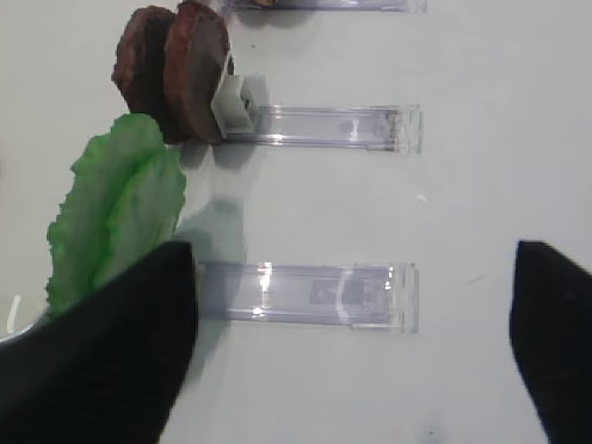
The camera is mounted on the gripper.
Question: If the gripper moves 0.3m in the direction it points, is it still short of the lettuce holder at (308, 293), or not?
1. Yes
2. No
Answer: 2

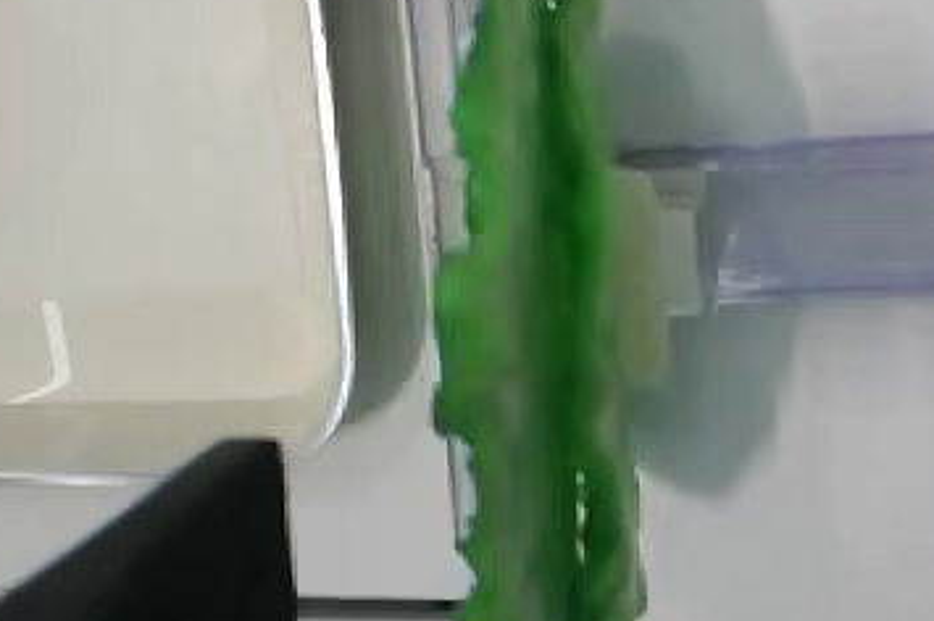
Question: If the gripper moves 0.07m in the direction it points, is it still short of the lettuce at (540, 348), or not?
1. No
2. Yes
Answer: 1

